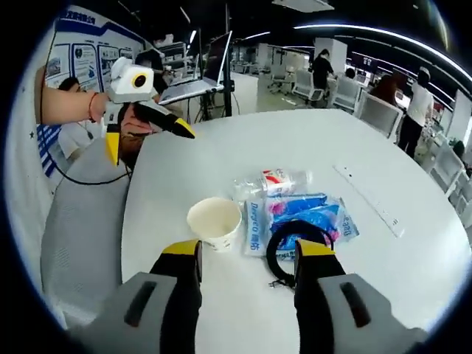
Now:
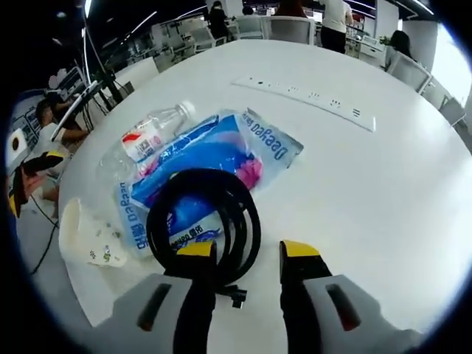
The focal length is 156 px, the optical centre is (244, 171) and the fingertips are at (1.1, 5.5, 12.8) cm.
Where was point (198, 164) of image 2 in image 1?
[309, 221]
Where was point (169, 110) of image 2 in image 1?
[300, 174]
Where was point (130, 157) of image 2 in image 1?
[265, 190]
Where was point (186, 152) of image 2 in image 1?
[307, 213]
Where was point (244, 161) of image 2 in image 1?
[331, 230]
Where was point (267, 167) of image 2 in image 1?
[338, 237]
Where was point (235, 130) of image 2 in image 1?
[335, 213]
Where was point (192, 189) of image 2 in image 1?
[303, 232]
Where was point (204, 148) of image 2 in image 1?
[316, 215]
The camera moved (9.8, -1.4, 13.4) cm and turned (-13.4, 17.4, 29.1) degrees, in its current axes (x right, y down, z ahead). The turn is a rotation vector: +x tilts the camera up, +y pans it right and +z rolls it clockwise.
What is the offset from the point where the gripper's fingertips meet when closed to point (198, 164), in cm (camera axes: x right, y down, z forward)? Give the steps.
In image 1: (309, 221)
Lens distortion: too large to triangulate
Depth by eye ≈ 14.4 cm
Right of the camera ≈ -4.5 cm
Down from the camera ≈ -0.7 cm
From the fingertips = (right, down, depth) − fingertips = (-4.5, -0.7, 14.4) − (1.1, 5.5, 12.8) = (-5.6, -6.2, 1.6) cm
Between the fingers? no
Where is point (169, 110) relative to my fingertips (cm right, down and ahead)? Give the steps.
In image 1: (300, 174)
Lens distortion: too large to triangulate
Depth by eye ≈ 19.2 cm
Right of the camera ≈ -10.7 cm
Down from the camera ≈ -8.7 cm
From the fingertips = (right, down, depth) − fingertips = (-10.7, -8.7, 19.2) − (1.1, 5.5, 12.8) = (-11.8, -14.2, 6.4) cm
Between the fingers? no
